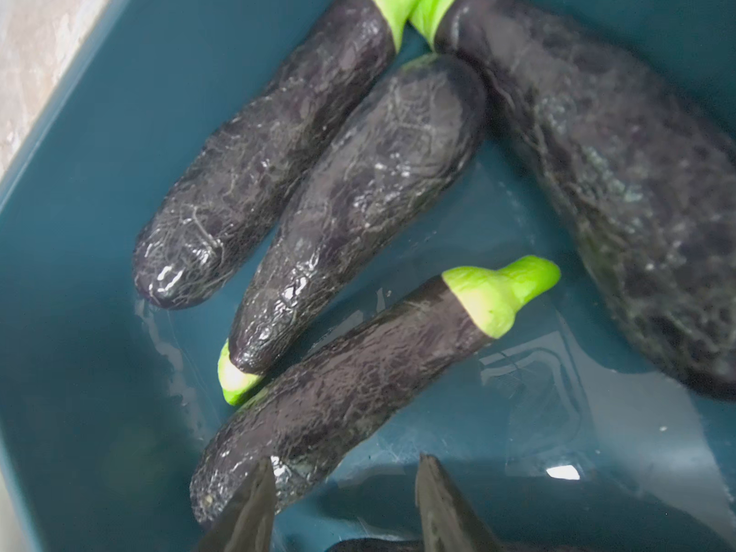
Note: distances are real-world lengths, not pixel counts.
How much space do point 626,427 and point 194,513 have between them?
0.551ft

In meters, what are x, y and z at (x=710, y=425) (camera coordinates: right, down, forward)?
(0.113, 0.047, 0.109)

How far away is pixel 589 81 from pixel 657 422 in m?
0.105

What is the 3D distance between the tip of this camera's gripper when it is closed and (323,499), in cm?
6.5

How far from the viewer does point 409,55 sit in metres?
0.126

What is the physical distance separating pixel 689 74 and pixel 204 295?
0.173 meters

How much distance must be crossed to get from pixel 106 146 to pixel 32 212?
3.7 centimetres

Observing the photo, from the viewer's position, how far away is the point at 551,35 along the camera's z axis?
0.095 metres

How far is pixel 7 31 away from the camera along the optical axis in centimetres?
22.3

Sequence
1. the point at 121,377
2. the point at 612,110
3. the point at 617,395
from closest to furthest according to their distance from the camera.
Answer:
the point at 612,110 → the point at 617,395 → the point at 121,377

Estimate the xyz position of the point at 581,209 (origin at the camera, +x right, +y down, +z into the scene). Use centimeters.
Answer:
(6.2, -1.8, 9.7)

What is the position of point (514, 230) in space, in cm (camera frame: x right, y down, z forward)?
(5.7, -1.6, 12.6)

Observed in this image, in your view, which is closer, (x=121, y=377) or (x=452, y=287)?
(x=452, y=287)

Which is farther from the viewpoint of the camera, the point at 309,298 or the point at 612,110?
the point at 309,298

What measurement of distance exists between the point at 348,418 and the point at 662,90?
12.2 centimetres

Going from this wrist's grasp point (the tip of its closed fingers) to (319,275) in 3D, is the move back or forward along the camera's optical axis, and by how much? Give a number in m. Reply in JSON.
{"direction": "forward", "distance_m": 0.020}

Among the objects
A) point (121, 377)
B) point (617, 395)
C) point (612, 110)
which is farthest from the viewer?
point (121, 377)

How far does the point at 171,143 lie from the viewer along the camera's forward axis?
0.125 m

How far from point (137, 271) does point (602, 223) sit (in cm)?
16.5

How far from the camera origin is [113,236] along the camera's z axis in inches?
5.42

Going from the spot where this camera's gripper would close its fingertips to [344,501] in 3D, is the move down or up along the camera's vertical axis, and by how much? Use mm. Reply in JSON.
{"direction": "down", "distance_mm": 41}

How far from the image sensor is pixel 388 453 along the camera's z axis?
13.4 cm

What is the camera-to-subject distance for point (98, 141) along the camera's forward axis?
10.8cm

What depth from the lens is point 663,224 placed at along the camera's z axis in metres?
0.083

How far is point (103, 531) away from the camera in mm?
105

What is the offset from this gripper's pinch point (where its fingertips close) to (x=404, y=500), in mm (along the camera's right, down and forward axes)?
(22, 36, 39)
